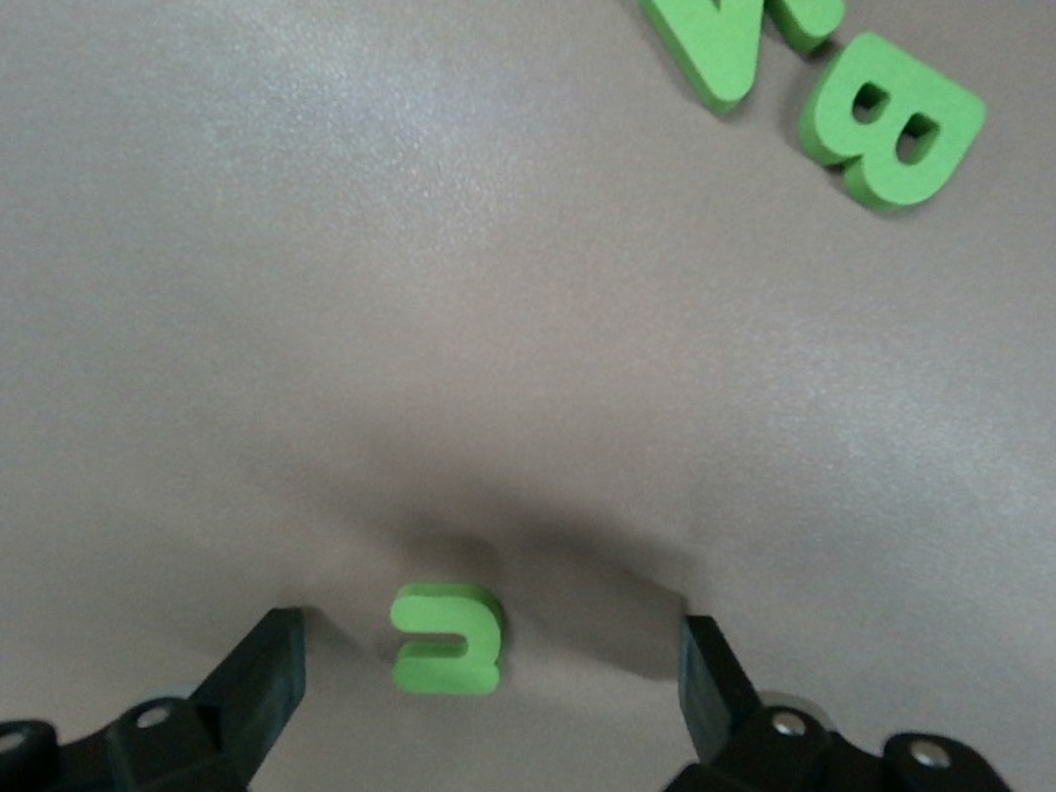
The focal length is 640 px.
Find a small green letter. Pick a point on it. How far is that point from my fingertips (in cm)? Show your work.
Where the fingertips would meet: at (493, 644), depth ~ 16.4 cm
Small green letter: at (881, 103), depth ~ 12.6 cm
Ahead = object depth - fingertip depth = 12.6 - 16.4 = -3.8 cm
Right of the fingertips ~ 7.9 cm
Down from the fingertips ~ -12.2 cm
Straight-line distance = sqrt(ahead**2 + right**2 + down**2) = sqrt((-3.8)**2 + 7.9**2 + (-12.2)**2) = 15.0 cm
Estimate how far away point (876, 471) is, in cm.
14.2
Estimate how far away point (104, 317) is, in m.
0.138
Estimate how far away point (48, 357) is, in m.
0.139
